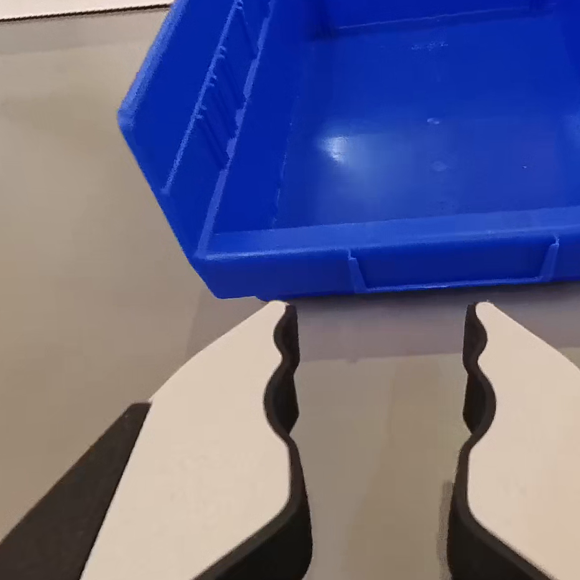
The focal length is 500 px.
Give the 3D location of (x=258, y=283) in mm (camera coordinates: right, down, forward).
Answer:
(-11, -1, 215)

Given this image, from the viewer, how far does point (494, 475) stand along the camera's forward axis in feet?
0.229

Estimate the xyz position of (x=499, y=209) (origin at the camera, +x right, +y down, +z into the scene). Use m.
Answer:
(0.111, -0.041, 0.253)

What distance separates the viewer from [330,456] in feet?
0.634

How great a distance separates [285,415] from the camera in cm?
10.3

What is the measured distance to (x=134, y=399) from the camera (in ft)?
0.777

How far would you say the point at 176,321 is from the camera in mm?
260

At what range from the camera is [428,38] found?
0.376 m

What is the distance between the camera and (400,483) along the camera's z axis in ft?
0.584

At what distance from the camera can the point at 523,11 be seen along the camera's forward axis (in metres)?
0.372

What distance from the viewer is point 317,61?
1.275 feet

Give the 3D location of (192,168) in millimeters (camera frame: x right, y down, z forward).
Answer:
(-35, -45, 214)
